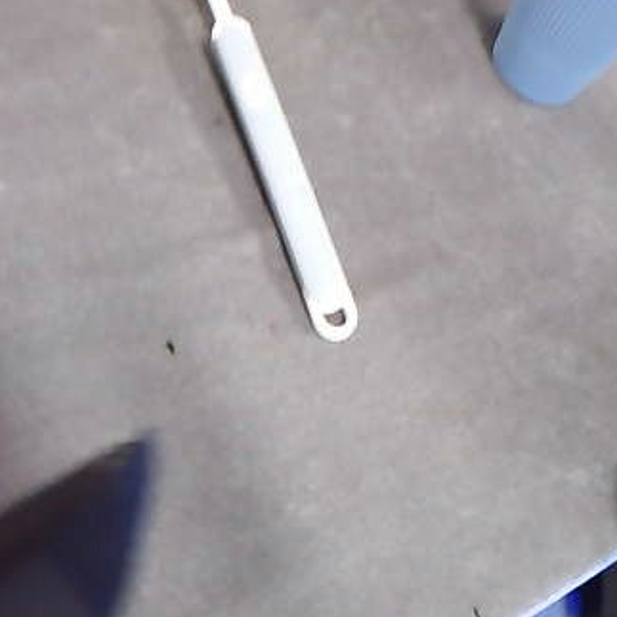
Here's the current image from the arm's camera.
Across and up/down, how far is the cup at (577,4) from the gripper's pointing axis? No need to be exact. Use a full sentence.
To line the gripper up with the cup at (577,4) in its own frame, it should move 9 cm right and 5 cm up.
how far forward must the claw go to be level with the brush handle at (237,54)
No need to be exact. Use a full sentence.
In the pointing direction, the distance still to close between the jaws and the brush handle at (237,54) is 31 cm.
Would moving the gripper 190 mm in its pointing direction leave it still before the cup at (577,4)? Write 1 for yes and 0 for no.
1
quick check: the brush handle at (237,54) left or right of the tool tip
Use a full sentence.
The brush handle at (237,54) is positioned to the gripper's left.
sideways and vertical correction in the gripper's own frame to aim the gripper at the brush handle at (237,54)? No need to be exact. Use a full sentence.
The in-plane displacement from the gripper axis to the brush handle at (237,54) amounts to 7 cm left and 3 cm up.
